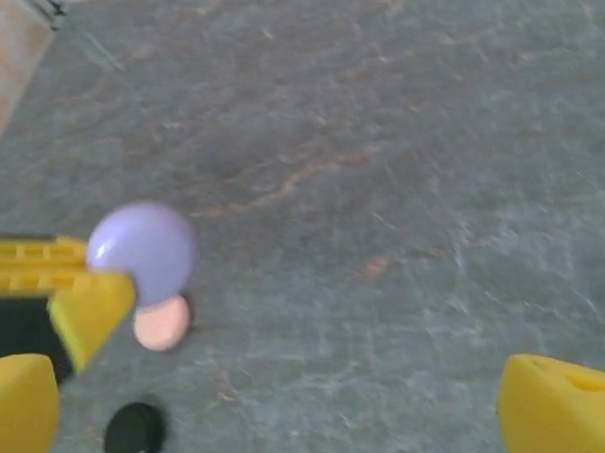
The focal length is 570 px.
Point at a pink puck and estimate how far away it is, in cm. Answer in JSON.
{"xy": [161, 324], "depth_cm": 46.0}
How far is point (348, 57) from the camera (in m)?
0.540
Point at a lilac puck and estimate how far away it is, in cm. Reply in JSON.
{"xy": [145, 240], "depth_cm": 24.2}
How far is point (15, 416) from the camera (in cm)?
8.0
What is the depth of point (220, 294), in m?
0.471
